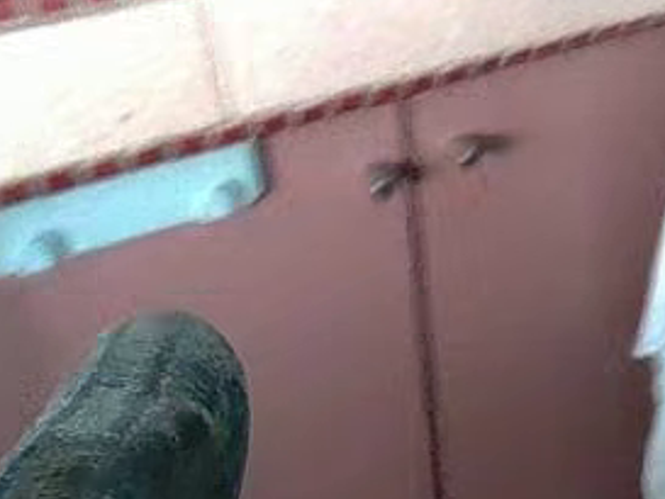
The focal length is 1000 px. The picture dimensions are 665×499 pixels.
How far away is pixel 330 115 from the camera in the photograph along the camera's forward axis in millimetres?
512

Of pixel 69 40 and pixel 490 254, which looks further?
pixel 490 254

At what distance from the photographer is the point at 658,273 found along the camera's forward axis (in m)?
0.657

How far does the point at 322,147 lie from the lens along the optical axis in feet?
1.879

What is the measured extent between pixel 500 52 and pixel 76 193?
0.766ft

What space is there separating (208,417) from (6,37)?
14.77 inches

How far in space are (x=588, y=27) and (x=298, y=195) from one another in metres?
0.191

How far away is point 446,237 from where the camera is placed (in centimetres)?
64.2

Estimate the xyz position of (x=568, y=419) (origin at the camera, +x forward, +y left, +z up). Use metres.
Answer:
(0.806, -0.201, -0.145)

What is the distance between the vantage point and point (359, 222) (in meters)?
0.609

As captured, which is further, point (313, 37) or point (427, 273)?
point (427, 273)

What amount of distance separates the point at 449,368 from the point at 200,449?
2.113 feet

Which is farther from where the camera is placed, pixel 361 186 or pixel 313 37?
pixel 361 186

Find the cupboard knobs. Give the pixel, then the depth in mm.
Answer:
[388, 181], 596 mm

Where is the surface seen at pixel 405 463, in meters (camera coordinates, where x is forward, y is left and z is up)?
(0.756, -0.057, -0.168)

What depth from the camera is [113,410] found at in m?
0.081

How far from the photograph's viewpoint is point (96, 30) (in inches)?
17.38

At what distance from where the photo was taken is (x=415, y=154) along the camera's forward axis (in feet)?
1.966
